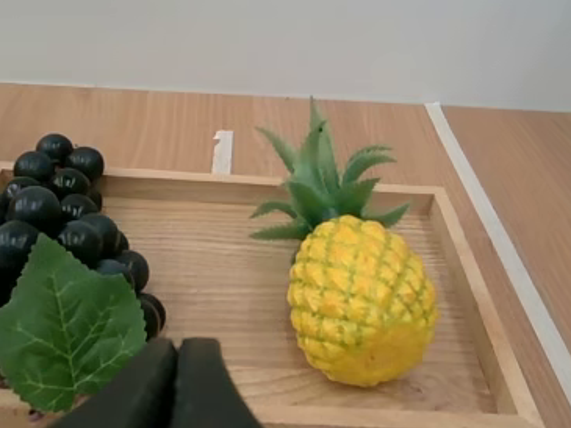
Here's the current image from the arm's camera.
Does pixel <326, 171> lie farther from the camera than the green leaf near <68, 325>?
yep
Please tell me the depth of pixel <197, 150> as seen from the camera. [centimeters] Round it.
around 41 centimeters
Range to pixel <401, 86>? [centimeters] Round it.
around 48 centimeters
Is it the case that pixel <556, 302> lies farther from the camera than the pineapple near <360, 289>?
yep
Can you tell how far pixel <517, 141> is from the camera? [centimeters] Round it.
around 46 centimeters
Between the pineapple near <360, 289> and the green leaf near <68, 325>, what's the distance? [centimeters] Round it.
around 11 centimeters
